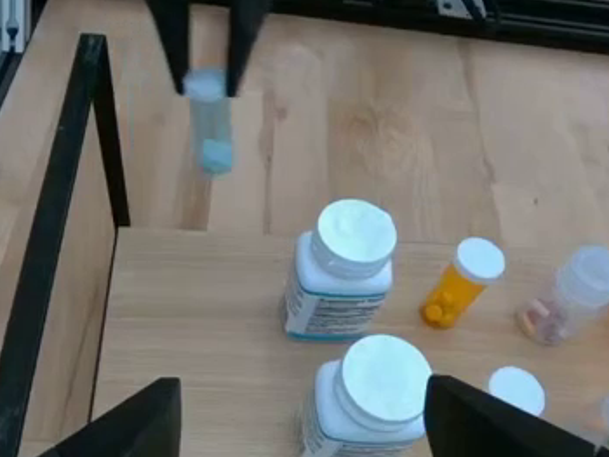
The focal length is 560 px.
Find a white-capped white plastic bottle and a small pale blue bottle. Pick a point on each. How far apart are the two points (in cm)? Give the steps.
White-capped white plastic bottle: at (590, 278), depth ≈ 29.9 cm
Small pale blue bottle: at (204, 82), depth ≈ 31.2 cm
Gap in the image plane ≈ 23.5 cm
Depth gap = 31.2 - 29.9 = 1.3 cm
Total distance = √(gap in the image plane² + depth gap²) = √(23.5² + 1.3²) = 23.5 cm
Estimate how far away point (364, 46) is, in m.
0.566
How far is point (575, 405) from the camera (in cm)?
32.7
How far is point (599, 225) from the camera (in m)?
0.467
